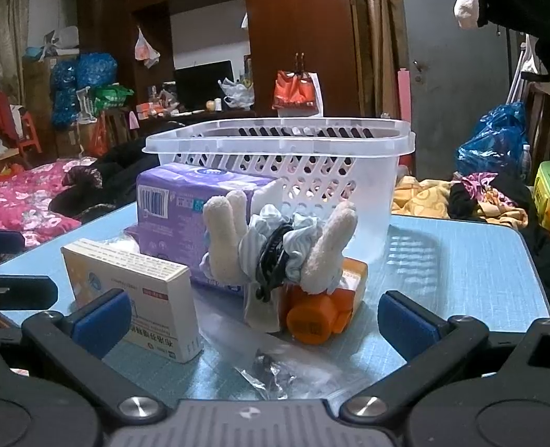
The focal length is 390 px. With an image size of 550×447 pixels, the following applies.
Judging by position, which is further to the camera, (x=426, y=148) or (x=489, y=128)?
(x=426, y=148)

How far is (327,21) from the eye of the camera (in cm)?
228.7

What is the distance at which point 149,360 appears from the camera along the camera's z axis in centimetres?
25.9

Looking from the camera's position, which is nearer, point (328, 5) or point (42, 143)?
point (328, 5)

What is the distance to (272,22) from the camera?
2434 millimetres

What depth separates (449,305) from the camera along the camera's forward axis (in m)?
0.299

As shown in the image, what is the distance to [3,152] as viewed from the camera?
2.451 meters

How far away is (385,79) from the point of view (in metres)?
2.563

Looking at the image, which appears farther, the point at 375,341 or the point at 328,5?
the point at 328,5

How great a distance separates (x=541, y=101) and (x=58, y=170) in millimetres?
2520

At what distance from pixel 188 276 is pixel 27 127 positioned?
12.152ft

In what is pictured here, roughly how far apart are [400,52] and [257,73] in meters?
1.067

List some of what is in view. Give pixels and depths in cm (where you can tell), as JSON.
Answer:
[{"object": "yellow-and-white medicine box", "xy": [132, 296]}, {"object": "orange bottle", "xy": [320, 314], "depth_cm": 25.2}, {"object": "clear wrapper", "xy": [276, 369]}, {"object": "blue table", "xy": [458, 265], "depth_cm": 36.2}, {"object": "purple pack", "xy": [187, 213], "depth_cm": 31.5}, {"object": "wardrobe", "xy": [260, 9], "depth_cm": 242.6}]

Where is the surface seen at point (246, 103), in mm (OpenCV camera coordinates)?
(-213, -909, 2832)

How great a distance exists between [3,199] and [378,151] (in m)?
1.654

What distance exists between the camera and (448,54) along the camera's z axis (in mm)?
2310

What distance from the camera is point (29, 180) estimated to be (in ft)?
6.090

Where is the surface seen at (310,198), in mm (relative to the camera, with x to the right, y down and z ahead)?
(33, -23, 356)
